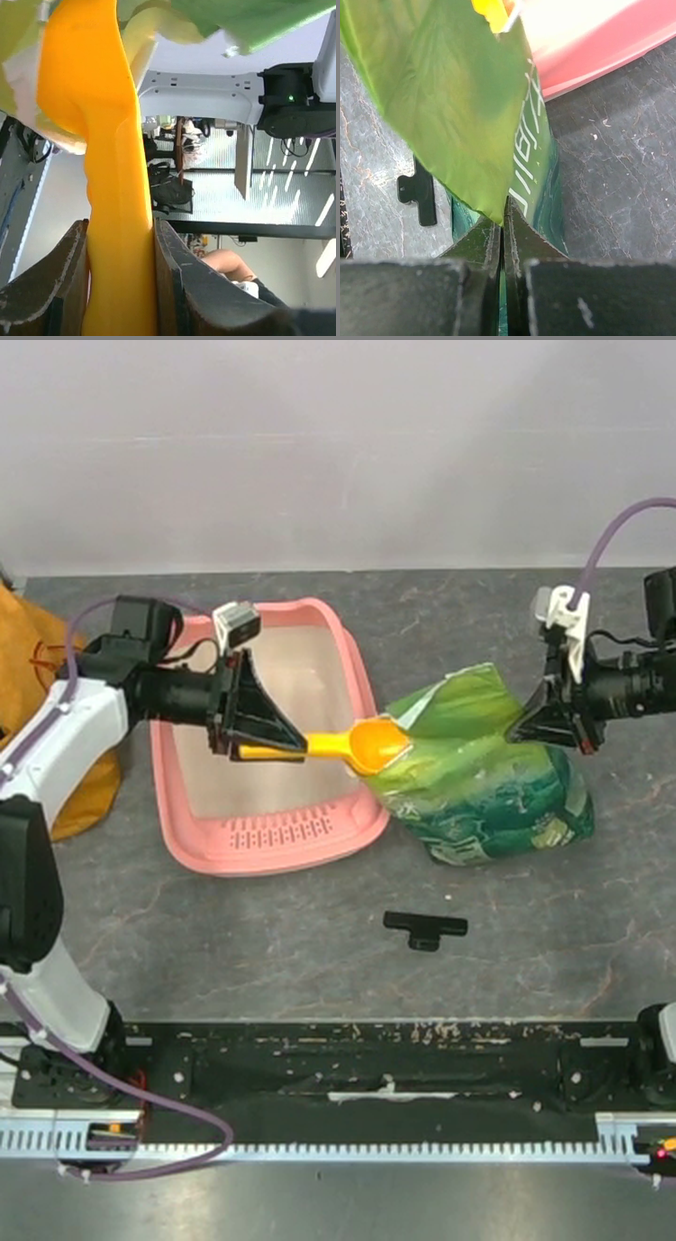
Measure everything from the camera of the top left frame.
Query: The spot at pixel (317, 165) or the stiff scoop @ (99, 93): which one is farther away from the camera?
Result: The spot at pixel (317, 165)
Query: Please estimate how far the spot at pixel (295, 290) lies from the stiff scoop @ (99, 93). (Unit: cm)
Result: About 464.3 cm
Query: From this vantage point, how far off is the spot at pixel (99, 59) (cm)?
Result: About 15.2 cm
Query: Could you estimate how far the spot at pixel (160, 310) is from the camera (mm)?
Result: About 102 mm
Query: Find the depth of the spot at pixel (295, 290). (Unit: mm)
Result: About 4363 mm
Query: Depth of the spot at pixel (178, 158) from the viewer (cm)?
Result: About 405.0 cm
